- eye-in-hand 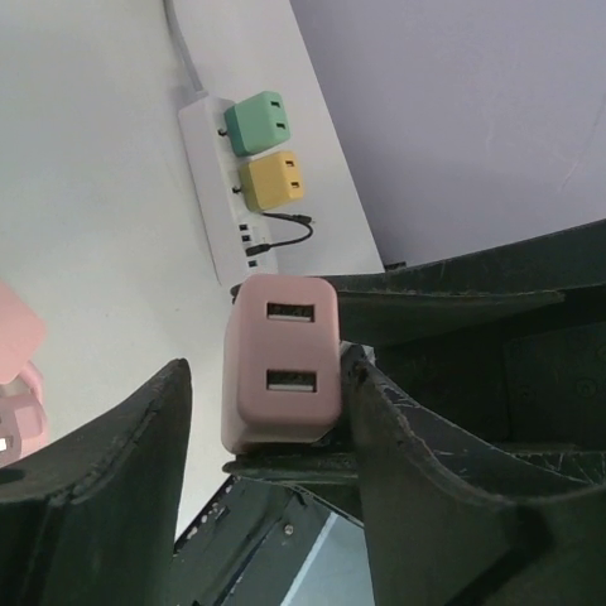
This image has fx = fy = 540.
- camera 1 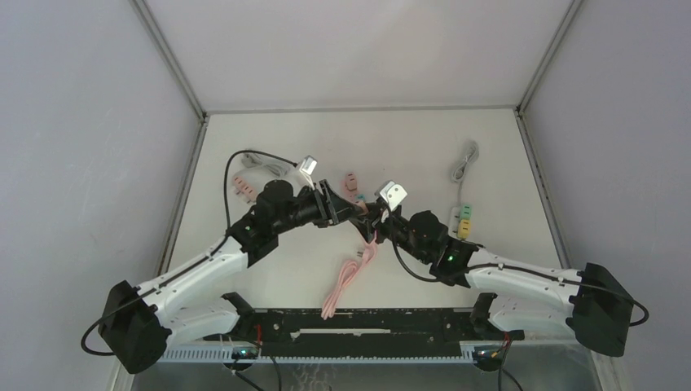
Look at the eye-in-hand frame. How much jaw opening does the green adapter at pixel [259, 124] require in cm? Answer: 5.1 cm
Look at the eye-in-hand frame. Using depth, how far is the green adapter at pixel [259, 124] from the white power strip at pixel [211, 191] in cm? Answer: 6.7 cm
